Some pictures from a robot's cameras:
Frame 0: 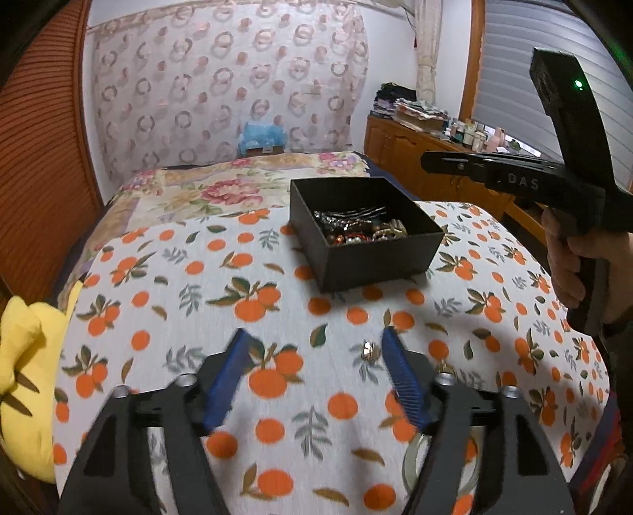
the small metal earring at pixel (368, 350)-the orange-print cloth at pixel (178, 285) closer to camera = The small metal earring
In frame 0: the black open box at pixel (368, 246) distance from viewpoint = 19.4 cm
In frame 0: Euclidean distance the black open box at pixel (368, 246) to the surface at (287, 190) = 90.5 cm
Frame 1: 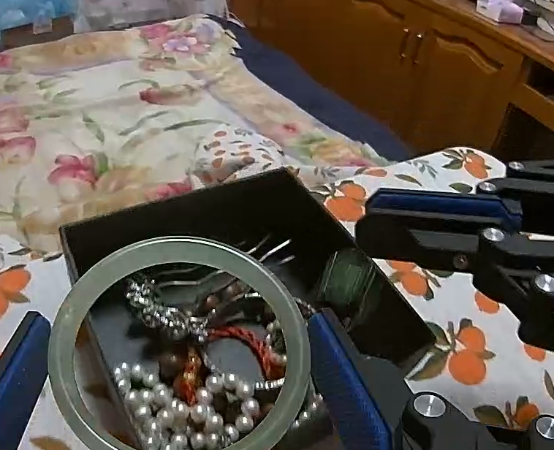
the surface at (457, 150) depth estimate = 42.2 cm
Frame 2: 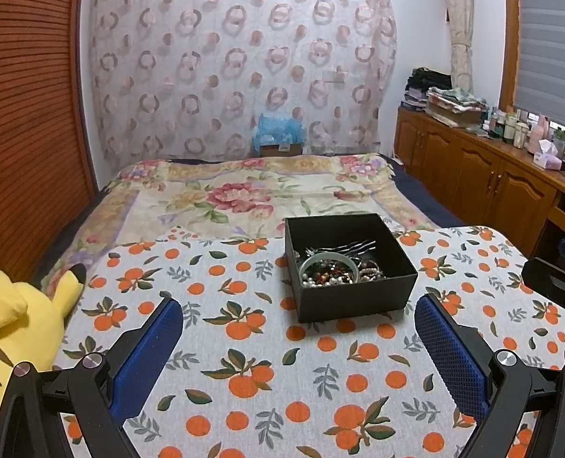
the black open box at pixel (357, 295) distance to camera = 28.5 cm
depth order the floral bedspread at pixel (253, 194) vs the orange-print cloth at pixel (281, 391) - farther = The floral bedspread
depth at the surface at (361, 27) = 172.0 cm
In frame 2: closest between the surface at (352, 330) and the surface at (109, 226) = The surface at (352, 330)
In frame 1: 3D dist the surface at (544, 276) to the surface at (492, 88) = 131.0 cm
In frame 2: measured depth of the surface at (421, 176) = 196.7 cm
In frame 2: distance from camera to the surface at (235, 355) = 26.8 cm
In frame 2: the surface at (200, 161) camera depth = 149.3 cm
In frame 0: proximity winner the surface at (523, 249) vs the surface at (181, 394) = The surface at (181, 394)
